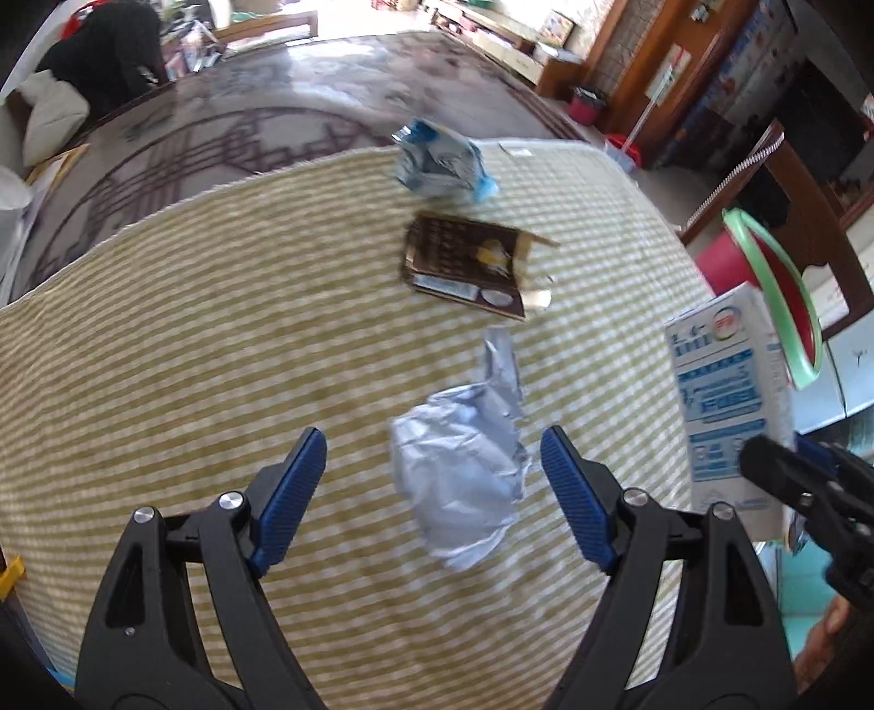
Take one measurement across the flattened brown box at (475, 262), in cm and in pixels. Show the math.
Actual span ≈ 7.5 cm
Edges: (404, 241), (526, 277)
Span in pixels = √((526 - 404)² + (277 - 241)²) = 127 px
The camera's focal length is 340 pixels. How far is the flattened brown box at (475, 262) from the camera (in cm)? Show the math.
Distance from the camera = focal length · actual span / span in pixels = 340 · 7.5 / 127 = 20.1 cm
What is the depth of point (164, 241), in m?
0.177
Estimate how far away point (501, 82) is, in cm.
34.9
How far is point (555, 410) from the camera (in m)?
0.178
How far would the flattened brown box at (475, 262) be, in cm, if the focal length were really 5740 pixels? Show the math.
Distance from the camera = focal length · actual span / span in pixels = 5740 · 7.5 / 127 = 339.0 cm
